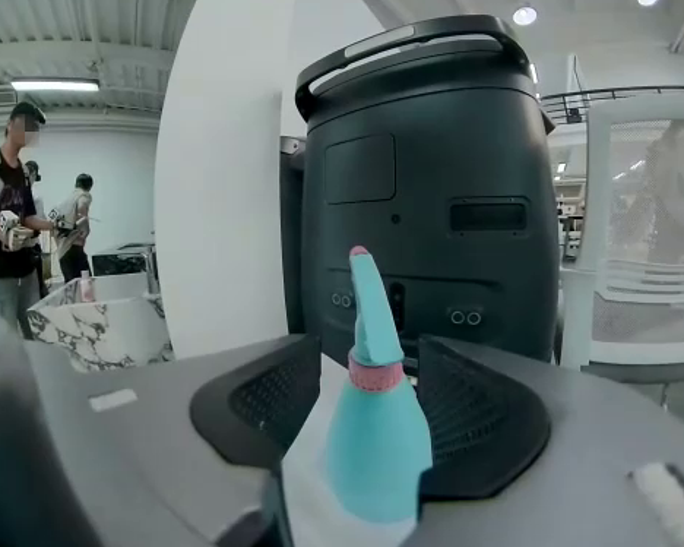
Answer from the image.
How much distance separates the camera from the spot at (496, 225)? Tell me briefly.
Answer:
The depth is 27.4 centimetres.
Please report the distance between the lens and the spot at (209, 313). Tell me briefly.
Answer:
Close to 39.1 centimetres.
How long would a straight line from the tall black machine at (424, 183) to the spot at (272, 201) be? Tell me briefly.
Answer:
approx 30.4 centimetres
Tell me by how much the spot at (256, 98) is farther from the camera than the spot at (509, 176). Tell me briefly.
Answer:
Roughly 10.7 centimetres farther from the camera.
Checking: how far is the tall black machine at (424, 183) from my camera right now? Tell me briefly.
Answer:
31.0 centimetres from the camera.
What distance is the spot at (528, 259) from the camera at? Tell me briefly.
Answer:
Close to 26.6 centimetres.
